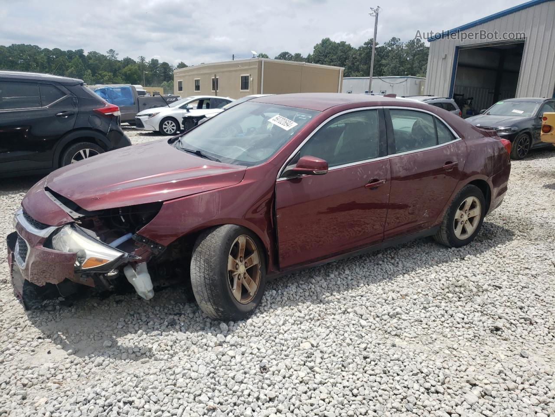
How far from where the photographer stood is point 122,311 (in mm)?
3193

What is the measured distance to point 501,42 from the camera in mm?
18031

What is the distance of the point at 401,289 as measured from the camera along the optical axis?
3771 mm

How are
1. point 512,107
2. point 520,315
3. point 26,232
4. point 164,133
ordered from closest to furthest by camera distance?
point 26,232
point 520,315
point 512,107
point 164,133

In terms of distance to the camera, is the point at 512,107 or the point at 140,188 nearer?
the point at 140,188

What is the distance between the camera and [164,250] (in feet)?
9.26

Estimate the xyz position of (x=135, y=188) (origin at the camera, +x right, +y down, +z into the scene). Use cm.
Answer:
(-97, -14, 286)

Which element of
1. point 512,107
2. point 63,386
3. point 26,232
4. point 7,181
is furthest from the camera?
point 512,107

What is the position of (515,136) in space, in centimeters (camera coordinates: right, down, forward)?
(605, -182, 1055)

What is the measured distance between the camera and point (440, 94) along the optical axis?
2083 cm

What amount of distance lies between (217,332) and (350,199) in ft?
5.05

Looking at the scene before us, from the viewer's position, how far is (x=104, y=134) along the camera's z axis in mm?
7012

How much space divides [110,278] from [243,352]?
3.34 feet

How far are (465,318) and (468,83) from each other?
23546mm

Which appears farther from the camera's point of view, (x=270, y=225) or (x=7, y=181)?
(x=7, y=181)

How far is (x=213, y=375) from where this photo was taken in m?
2.56

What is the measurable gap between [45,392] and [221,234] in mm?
1384

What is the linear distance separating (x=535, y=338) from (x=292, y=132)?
246cm

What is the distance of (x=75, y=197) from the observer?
2.87m

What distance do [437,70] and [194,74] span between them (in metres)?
24.2

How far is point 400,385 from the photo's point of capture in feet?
8.39

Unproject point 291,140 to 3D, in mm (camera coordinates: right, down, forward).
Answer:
(113, -546, 3342)
